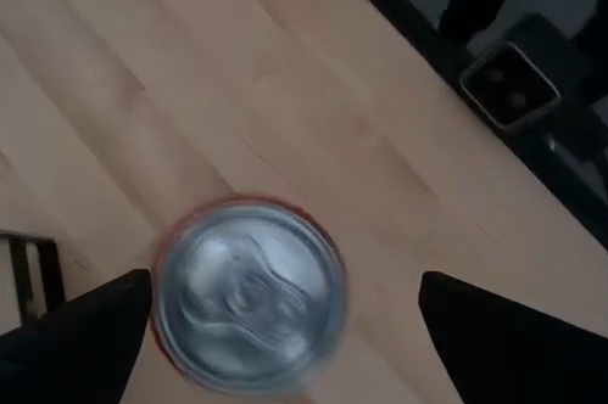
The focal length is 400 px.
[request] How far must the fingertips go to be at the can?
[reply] About 10.5 cm.
